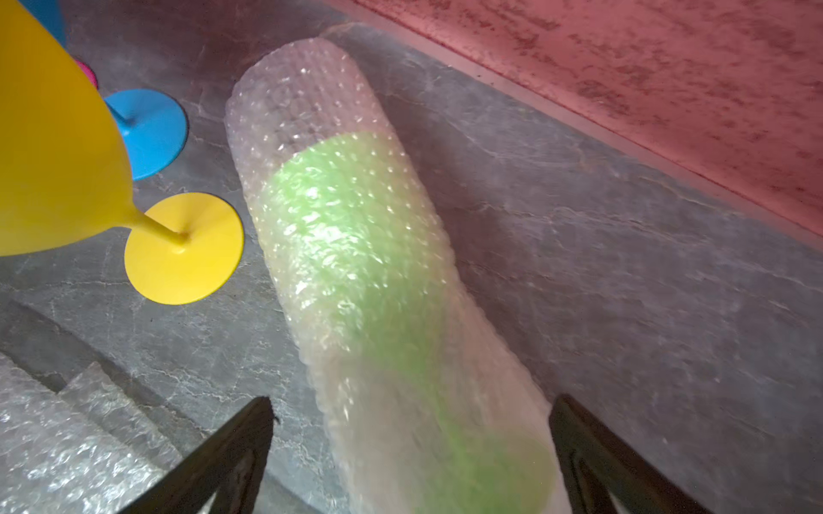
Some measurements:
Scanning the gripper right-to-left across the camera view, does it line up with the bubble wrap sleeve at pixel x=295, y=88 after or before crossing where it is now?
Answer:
after
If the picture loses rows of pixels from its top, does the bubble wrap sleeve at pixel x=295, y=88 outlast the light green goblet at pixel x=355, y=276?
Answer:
no
